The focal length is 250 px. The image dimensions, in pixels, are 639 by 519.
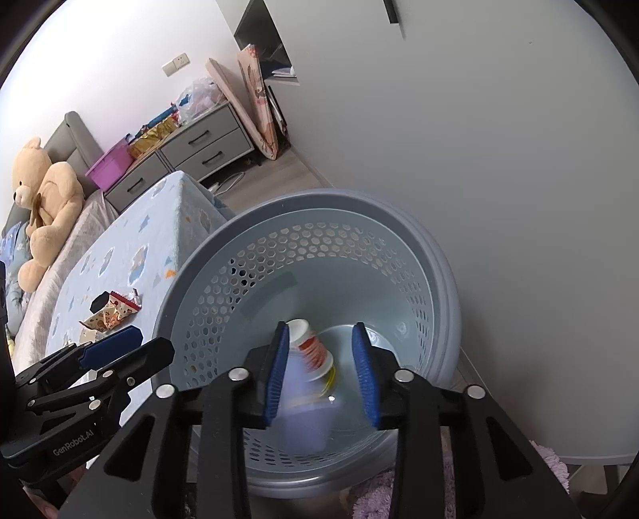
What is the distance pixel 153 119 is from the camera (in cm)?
103.7

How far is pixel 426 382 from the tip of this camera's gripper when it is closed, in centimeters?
6.7

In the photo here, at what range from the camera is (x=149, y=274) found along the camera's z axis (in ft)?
0.98

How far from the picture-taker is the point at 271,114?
1.17 meters

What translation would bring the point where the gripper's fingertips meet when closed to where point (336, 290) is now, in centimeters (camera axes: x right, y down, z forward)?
(2.2, -0.5, 20.5)

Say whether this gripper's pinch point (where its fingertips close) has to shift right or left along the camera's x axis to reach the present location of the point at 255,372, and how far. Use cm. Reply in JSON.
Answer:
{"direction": "left", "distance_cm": 2.5}

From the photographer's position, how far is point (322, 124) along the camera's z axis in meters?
0.61

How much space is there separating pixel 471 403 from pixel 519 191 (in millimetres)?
205

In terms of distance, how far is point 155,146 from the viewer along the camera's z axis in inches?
41.46

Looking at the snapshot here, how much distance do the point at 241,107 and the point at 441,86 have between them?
1213mm

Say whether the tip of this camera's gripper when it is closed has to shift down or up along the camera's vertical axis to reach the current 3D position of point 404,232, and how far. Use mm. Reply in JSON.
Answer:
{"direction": "up", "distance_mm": 63}

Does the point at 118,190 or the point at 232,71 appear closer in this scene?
the point at 118,190

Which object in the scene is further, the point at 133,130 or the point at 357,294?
the point at 133,130

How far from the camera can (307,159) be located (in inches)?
42.56

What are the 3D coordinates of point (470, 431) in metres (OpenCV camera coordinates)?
(0.045, 0.049, 0.050)

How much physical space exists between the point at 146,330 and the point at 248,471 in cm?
21.4

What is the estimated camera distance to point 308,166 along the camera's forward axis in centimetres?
111.9

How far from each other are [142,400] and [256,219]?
0.24 m

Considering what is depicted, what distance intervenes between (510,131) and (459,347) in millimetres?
182

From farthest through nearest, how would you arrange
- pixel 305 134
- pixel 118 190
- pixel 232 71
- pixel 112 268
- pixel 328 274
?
pixel 232 71, pixel 118 190, pixel 305 134, pixel 112 268, pixel 328 274

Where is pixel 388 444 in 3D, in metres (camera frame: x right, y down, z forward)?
(0.034, 0.087, 0.093)

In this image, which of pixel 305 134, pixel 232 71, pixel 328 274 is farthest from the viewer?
pixel 232 71

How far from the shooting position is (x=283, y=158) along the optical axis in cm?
131.8

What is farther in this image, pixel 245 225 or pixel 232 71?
pixel 232 71

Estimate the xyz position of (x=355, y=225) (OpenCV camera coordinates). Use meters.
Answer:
(0.034, -0.041, 0.234)

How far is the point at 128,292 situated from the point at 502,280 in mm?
535

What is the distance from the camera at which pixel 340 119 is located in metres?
0.47
